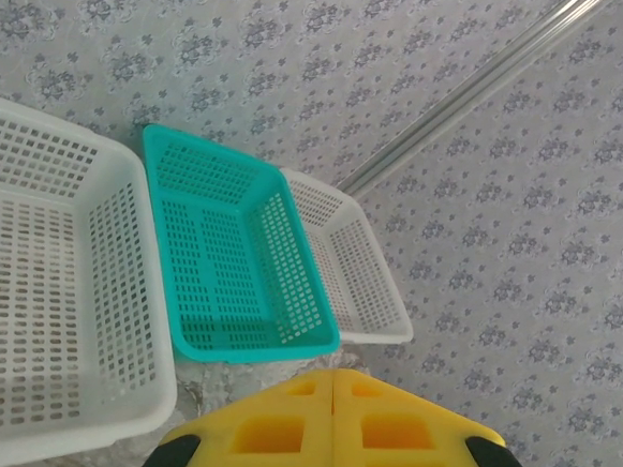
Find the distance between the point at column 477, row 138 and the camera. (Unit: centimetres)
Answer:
80.6 cm.
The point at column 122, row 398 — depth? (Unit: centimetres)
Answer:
41.8 cm.
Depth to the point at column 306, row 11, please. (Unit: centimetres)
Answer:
55.5 cm.
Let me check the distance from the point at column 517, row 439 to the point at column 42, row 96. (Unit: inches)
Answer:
34.5 in.
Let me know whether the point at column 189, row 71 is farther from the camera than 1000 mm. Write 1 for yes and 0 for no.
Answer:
0
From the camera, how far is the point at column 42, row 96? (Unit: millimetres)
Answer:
528 mm.
